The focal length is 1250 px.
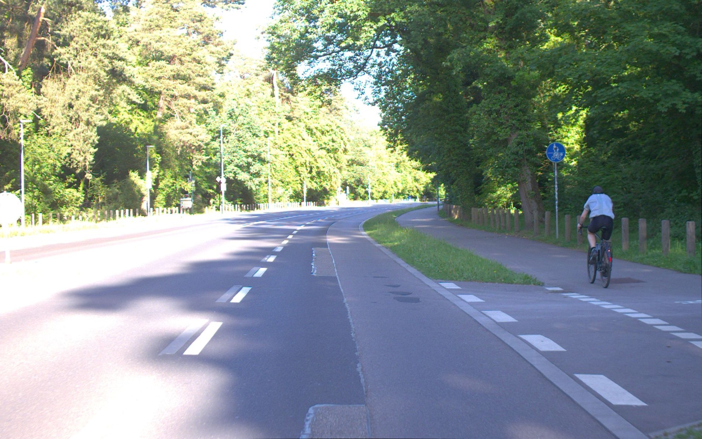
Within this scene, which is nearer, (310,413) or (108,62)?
(310,413)

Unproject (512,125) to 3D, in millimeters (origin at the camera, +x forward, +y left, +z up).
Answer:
(43227, -5649, 3079)

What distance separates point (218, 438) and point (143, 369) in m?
3.09

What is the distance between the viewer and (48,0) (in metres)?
72.2

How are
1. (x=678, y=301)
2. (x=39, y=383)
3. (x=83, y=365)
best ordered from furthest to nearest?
(x=678, y=301), (x=83, y=365), (x=39, y=383)

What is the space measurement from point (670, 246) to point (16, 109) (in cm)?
4364

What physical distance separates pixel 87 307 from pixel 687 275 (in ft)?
37.5

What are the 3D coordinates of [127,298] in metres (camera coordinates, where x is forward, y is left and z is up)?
(18.78, 3.32, -1.24)

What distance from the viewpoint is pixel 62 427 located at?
8.37 meters

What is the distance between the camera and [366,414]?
8821 millimetres

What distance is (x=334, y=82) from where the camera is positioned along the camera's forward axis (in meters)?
63.8

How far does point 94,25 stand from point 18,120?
6.41m

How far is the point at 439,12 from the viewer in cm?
4277

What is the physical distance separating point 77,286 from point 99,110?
45111 millimetres

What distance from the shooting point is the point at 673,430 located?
27.3ft

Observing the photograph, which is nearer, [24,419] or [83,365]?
[24,419]

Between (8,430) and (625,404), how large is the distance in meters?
4.43

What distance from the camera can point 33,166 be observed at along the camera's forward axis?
65187 mm

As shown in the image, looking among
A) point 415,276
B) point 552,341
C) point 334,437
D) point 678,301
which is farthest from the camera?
point 415,276

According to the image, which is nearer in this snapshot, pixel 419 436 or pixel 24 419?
pixel 419 436

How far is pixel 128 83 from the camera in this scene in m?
67.4

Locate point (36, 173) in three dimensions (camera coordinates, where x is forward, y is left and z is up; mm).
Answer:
(65264, 16284, 2133)

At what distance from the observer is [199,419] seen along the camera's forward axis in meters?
8.63
